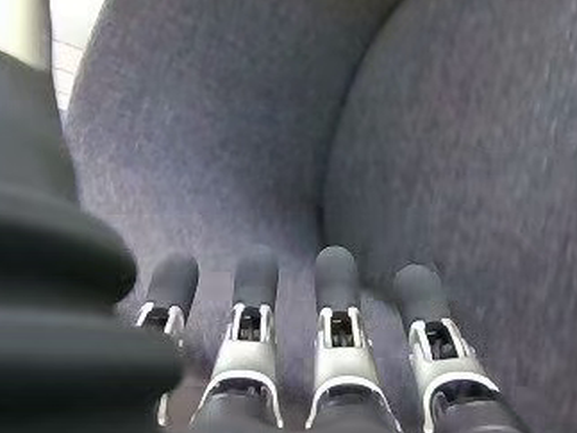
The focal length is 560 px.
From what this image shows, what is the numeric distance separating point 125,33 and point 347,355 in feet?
2.567

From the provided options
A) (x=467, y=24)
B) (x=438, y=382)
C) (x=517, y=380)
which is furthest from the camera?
(x=467, y=24)

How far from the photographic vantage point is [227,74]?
80.8 centimetres

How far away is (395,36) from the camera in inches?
29.90

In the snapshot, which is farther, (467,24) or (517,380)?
(467,24)

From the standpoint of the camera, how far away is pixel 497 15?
57.0cm

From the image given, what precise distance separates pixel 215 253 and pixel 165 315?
0.480 metres

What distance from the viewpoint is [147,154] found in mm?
750

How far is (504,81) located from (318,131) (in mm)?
347

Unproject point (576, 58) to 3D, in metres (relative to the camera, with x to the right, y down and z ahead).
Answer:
(0.238, -0.133, 0.464)

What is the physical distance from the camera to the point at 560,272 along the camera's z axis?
427 millimetres

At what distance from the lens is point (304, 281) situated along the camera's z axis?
576mm

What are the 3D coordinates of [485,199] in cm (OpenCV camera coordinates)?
(17.5, -1.6, 50.9)

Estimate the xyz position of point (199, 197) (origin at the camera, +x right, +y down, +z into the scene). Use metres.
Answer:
(-0.117, -0.024, 0.705)

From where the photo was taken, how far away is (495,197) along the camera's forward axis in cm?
49.8

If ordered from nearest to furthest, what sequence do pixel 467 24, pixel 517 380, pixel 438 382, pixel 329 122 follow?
pixel 438 382
pixel 517 380
pixel 467 24
pixel 329 122

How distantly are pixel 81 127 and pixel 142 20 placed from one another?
0.184m

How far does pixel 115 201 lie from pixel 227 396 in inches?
23.64

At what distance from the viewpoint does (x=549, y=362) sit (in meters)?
0.423

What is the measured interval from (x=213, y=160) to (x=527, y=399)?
19.03 inches

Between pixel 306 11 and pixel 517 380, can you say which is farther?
pixel 306 11

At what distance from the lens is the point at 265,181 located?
774 millimetres

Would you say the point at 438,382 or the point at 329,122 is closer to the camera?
the point at 438,382
